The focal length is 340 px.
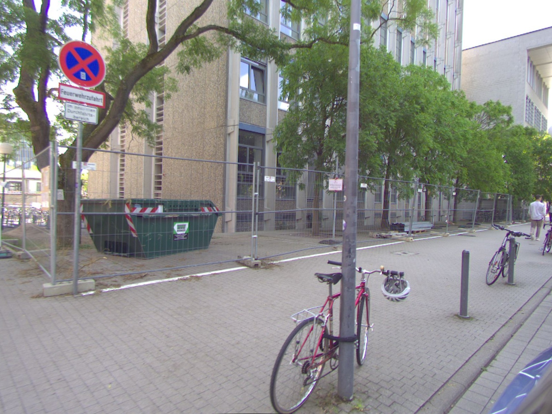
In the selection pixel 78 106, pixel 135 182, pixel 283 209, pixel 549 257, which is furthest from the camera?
pixel 135 182

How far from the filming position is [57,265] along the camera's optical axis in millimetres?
6247

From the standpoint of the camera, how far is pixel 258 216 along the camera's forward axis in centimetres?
683

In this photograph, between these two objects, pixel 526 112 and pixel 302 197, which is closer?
pixel 302 197

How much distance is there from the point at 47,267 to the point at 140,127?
7.95 m

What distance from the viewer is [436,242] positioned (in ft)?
39.0

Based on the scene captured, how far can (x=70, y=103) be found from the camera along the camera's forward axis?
14.2 feet

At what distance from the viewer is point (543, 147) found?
2919 cm

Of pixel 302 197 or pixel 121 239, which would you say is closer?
pixel 121 239

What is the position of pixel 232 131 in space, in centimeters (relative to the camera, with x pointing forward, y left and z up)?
(1654, 216, 351)

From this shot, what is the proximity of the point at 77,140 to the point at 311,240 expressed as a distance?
28.2 feet

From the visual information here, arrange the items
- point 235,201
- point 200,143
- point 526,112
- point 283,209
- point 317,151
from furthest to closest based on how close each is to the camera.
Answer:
point 526,112, point 283,209, point 200,143, point 235,201, point 317,151

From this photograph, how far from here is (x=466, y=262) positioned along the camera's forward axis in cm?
842

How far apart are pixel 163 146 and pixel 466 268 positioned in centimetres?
1787

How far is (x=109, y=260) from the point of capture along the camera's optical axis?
21.9 feet

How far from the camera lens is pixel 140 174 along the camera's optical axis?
22880 mm

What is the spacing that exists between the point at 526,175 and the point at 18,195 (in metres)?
49.9

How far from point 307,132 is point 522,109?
122ft

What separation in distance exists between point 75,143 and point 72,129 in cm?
471

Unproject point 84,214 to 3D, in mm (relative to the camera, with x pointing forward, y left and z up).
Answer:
(7170, 4140, -163)

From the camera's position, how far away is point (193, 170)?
60.1ft

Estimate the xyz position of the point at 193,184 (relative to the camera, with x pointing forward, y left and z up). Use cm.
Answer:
(1838, 449, 120)

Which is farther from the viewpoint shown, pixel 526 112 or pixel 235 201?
pixel 526 112
